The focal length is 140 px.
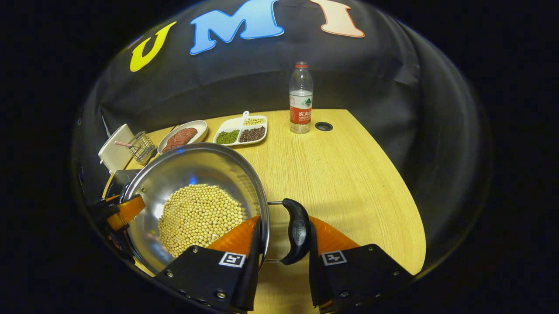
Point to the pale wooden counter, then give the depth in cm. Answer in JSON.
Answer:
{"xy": [350, 174], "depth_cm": 26.8}

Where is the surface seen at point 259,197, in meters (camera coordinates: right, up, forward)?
(-0.022, -0.043, 0.138)

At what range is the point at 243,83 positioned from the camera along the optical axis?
0.406 metres

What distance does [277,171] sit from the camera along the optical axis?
28.9 cm

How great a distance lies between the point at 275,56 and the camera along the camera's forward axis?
1.095 feet

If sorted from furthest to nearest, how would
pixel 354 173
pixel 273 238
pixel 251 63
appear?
pixel 251 63
pixel 354 173
pixel 273 238

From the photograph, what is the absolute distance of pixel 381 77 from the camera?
0.342m

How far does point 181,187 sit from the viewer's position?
0.721 ft

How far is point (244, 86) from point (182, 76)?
270 millimetres

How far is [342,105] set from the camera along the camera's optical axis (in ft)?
1.543

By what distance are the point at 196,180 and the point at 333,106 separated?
515 millimetres

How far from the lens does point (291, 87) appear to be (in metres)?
0.303

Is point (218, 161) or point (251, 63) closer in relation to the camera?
point (218, 161)

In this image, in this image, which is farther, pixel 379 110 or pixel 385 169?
pixel 379 110

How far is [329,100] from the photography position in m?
0.459

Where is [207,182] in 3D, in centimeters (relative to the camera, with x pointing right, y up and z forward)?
(-13.2, -4.6, 22.6)

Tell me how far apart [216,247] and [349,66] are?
0.585 meters

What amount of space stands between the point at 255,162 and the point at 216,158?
0.119 metres
